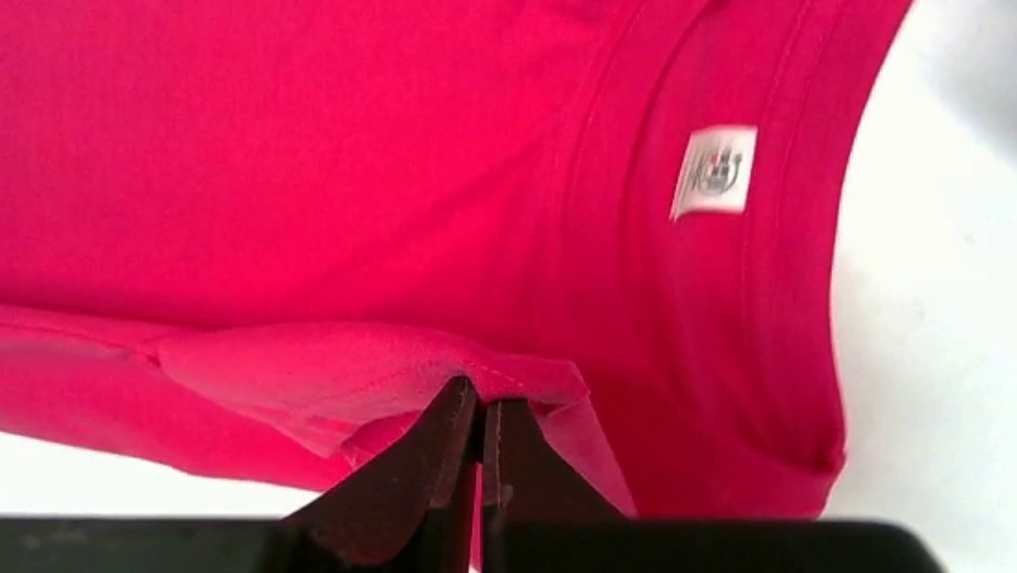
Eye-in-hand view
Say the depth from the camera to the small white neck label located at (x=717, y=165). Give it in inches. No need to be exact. 9 inches
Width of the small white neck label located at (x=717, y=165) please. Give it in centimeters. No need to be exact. 2 centimeters
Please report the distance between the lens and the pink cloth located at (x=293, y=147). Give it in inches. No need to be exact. 11 inches
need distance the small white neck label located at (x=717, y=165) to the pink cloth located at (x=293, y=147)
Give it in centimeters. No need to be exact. 15 centimeters
